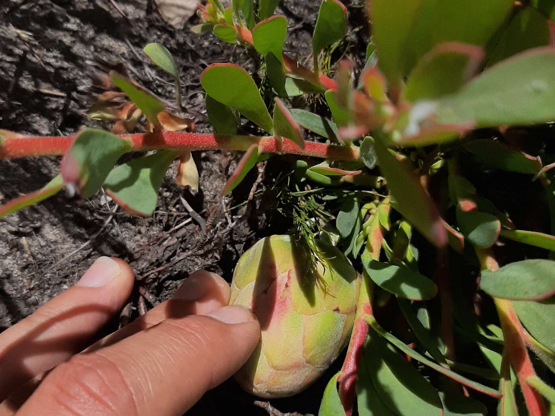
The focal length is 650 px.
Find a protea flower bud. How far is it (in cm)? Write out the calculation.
Pixel: (293, 314)
Opposite edges: (285, 395), (298, 246)
Size in pixels = sqrt((298 - 285)^2 + (395 - 246)^2) = 150 px
True size ≈ 4.5 cm
Distance from the camera = focal length * true size / size in pixels = 650 * 4.5 / 150 = 19.5 cm
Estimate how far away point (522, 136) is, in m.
0.18
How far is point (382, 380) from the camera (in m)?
0.17
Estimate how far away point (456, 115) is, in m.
0.09
